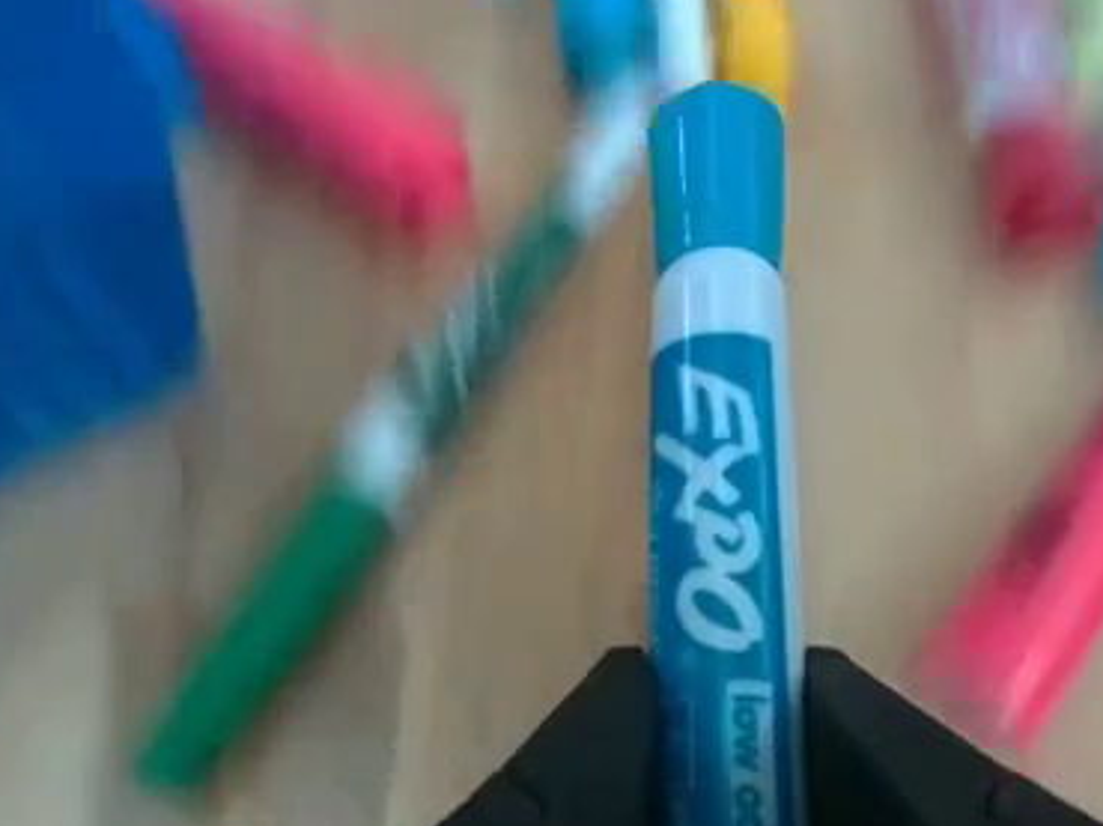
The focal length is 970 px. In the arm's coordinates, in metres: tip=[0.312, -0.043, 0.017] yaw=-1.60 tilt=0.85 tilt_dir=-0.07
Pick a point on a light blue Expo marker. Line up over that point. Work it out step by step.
Light blue Expo marker: at (719, 523)
Going straight down, the gripper lands at: (730, 699)
Offset right in the picture ≈ -0.003 m
Offset up in the picture ≈ 0.012 m
Picture right, in the arm's axes = (cos(yaw), sin(yaw)) = (cos(-1.60), sin(-1.60)) = (-0.029, -1.000)
Picture up, in the arm's axes = (-sin(yaw), cos(yaw)) = (1.000, -0.029)
Move = offset right · picture right + offset up · picture up = -0.003 · (-0.029, -1.000) + 0.012 · (1.000, -0.029) = (0.012, 0.003) m
Goal = tip + move = (0.312, -0.043) + (0.012, 0.003) = (0.324, -0.040) m
Distance to move = √(0.012² + 0.003²) = 0.012 m
Lined up before moving (within 0.02 m)? 0.012 < 0.02, so yes
